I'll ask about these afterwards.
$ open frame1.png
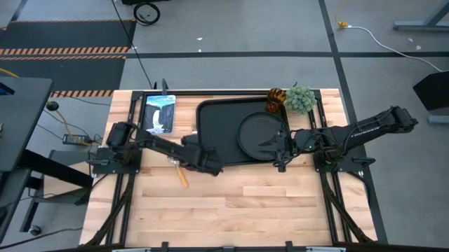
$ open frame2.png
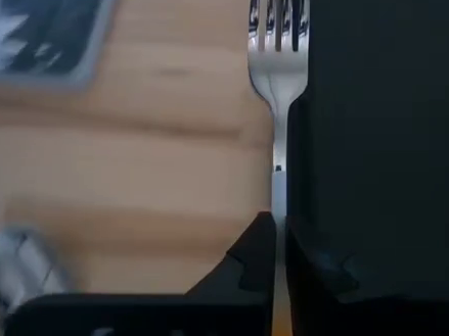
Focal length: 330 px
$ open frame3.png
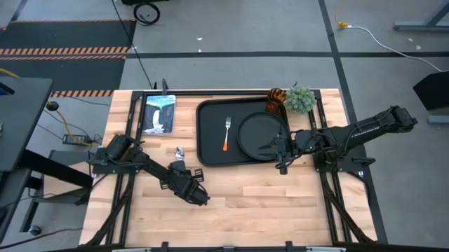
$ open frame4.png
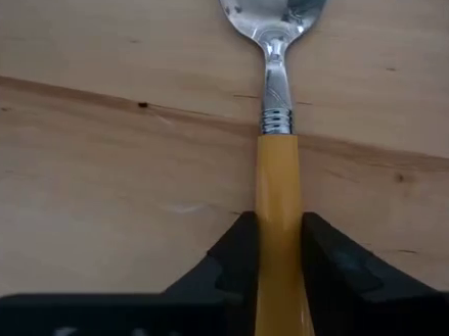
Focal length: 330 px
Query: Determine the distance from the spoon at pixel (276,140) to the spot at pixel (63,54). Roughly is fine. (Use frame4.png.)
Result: Close to 9 cm.
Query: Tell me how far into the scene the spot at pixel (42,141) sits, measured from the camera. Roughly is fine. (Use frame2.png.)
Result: Its depth is about 21 cm.
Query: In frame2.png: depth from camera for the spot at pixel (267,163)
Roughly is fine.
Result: The depth is 19 cm.
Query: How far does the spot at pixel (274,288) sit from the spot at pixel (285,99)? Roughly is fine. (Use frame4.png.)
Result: ~6 cm
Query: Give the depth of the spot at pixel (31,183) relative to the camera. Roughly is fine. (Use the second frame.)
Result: About 20 cm.
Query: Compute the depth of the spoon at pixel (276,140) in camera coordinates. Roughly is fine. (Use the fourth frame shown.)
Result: 11 cm.
